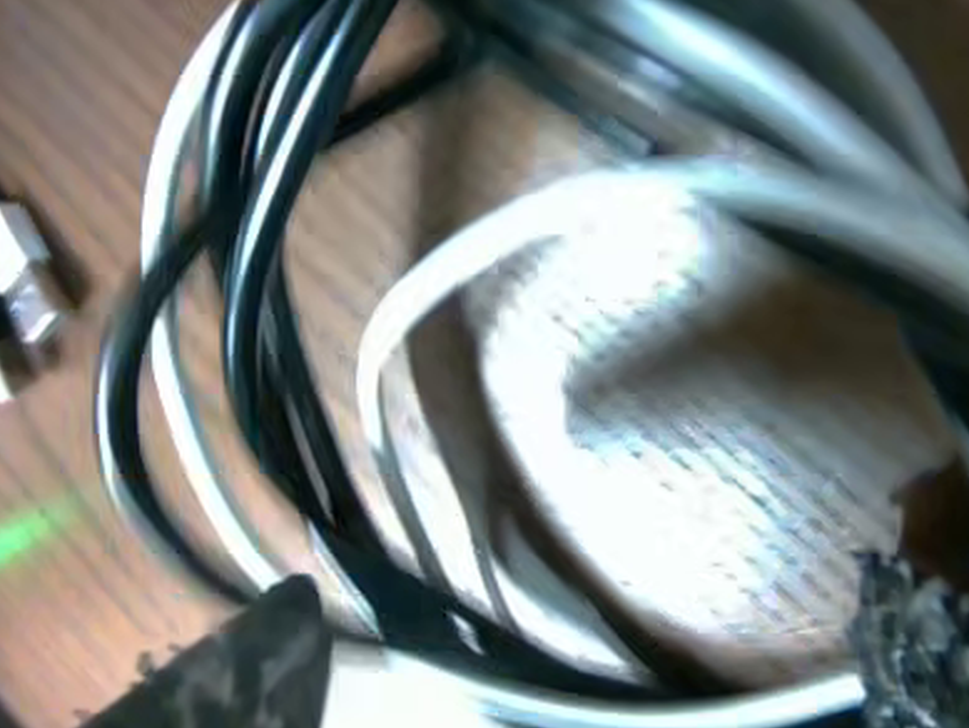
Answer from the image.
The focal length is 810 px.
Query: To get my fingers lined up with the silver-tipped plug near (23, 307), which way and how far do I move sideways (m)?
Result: 0.116m left
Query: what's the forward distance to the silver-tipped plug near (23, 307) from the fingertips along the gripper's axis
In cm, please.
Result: 8.6cm
